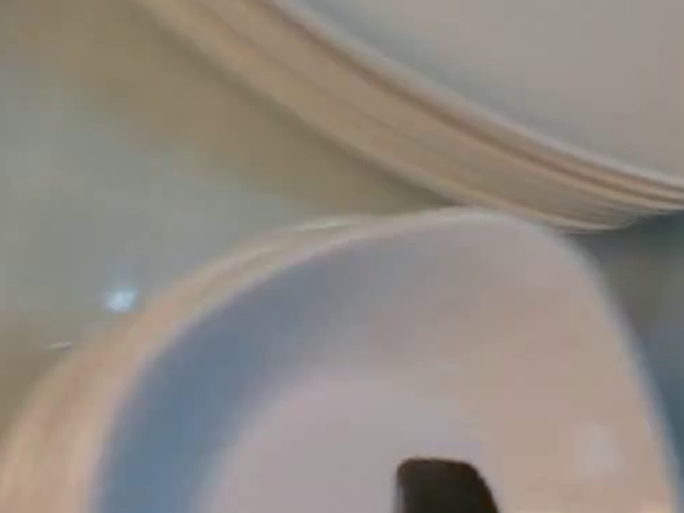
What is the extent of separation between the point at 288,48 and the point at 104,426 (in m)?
0.141

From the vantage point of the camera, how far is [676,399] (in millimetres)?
410

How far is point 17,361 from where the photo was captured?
34.7cm

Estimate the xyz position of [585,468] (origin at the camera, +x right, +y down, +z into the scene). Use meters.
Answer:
(0.051, 0.044, 0.267)

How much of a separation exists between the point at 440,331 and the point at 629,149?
0.115 metres

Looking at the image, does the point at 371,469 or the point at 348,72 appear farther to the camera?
the point at 348,72

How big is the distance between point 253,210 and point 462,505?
0.283m

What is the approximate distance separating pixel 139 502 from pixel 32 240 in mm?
141

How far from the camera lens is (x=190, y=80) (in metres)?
0.384

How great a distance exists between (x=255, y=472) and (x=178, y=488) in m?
0.018

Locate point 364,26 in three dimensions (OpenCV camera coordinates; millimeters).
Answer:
(6, -60, 327)

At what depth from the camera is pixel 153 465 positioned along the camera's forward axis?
235mm

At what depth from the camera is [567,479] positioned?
0.268m

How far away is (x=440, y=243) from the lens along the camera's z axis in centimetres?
25.7

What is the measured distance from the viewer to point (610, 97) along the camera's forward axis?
0.355 metres

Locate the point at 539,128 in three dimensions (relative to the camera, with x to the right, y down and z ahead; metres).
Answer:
(0.053, -0.035, 0.343)

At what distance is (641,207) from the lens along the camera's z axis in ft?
1.188

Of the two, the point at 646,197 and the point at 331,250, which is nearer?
the point at 331,250

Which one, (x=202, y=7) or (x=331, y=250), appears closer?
(x=331, y=250)

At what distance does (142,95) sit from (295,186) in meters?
0.056

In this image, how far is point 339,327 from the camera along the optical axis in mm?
257
